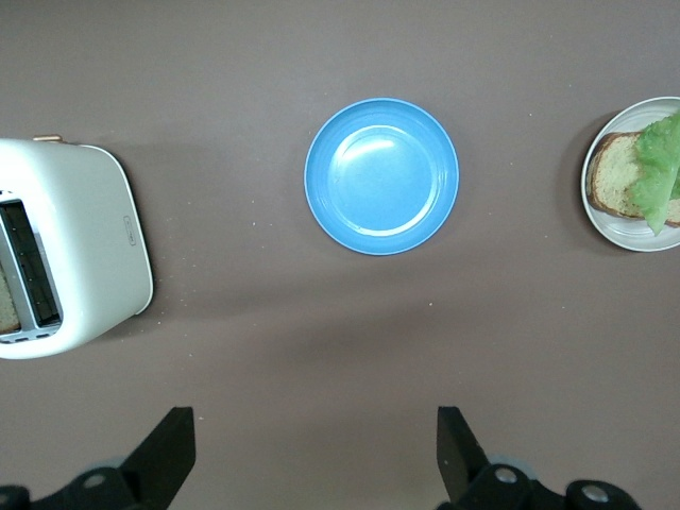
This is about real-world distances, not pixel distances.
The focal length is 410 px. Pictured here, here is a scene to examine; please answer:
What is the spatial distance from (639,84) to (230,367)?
67.9cm

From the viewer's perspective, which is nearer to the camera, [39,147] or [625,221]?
[39,147]

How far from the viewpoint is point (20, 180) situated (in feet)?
1.27

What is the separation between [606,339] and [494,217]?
25.2 centimetres

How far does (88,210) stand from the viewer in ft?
1.45

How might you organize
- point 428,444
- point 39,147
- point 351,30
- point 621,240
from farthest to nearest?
point 428,444
point 621,240
point 351,30
point 39,147

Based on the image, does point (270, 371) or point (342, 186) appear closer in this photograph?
point (342, 186)

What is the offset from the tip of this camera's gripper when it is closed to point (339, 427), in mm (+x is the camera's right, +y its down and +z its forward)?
(4, 191, 455)

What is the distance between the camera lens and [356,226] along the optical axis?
55.5 centimetres

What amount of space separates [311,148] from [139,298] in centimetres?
29.6

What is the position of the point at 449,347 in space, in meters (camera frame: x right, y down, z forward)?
(0.155, 0.129, 0.598)

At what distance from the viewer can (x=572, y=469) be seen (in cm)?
63.6

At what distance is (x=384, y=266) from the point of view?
57.6 centimetres

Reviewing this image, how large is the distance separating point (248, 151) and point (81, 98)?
0.22 meters

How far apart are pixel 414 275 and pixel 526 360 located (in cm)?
21.3

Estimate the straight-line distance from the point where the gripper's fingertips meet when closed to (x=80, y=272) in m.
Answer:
0.36

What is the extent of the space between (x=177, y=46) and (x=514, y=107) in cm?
44.3

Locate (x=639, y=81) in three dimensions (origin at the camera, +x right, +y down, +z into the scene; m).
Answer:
(0.388, -0.234, 0.537)

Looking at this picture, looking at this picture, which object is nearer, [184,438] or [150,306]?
[184,438]

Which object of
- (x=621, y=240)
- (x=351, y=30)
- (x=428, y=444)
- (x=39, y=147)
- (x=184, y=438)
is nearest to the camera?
(x=184, y=438)

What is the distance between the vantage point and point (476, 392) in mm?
612

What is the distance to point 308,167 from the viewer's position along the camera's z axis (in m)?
0.53

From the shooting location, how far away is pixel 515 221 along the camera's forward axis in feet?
1.86

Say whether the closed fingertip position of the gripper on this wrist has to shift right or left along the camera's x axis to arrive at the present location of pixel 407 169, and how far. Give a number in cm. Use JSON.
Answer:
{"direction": "right", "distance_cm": 9.4}

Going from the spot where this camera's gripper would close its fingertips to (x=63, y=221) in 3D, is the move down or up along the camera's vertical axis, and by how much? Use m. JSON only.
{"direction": "up", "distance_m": 0.100}

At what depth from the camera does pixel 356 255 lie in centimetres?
57.2

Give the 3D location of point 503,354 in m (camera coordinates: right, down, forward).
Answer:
(0.234, 0.139, 0.601)
